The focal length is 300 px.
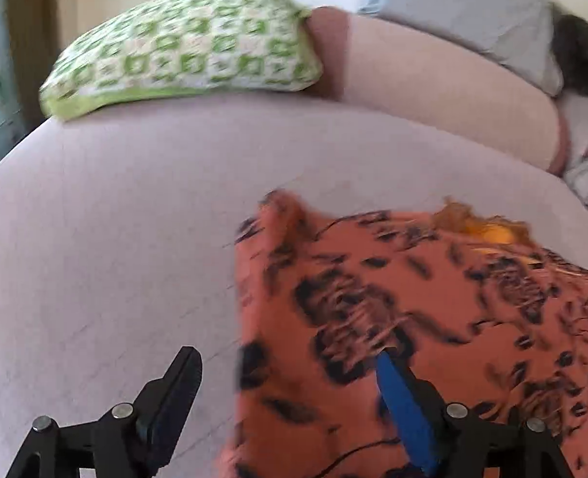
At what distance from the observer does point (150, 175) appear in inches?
11.63

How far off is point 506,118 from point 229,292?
755 mm

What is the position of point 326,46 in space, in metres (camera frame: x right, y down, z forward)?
(0.070, -0.414, 0.543)

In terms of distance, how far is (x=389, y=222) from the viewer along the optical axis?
0.26 metres

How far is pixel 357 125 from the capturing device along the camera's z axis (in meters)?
0.47

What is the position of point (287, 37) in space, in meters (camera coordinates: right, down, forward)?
(-0.008, -0.351, 0.433)

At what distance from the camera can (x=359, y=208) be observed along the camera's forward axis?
293mm

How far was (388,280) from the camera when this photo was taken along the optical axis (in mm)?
199

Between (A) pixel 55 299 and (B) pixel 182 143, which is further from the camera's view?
(B) pixel 182 143

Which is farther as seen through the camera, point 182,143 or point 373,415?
point 182,143

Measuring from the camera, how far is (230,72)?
1.447 ft

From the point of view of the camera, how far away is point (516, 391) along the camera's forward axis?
0.14 m

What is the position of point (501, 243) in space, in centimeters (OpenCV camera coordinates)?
(22.8, -0.1, 27.2)

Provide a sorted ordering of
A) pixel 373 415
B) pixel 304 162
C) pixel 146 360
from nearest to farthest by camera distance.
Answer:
pixel 373 415 < pixel 146 360 < pixel 304 162

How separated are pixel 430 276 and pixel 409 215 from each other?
85mm

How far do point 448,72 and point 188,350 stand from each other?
725mm

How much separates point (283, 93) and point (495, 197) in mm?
424

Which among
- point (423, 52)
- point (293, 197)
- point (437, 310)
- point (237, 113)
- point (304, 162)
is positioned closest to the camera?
point (437, 310)

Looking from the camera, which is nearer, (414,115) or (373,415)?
(373,415)

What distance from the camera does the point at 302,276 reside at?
0.612ft

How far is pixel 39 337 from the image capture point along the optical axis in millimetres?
147

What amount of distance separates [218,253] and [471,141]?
2.006 ft

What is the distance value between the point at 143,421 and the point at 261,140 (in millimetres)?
363
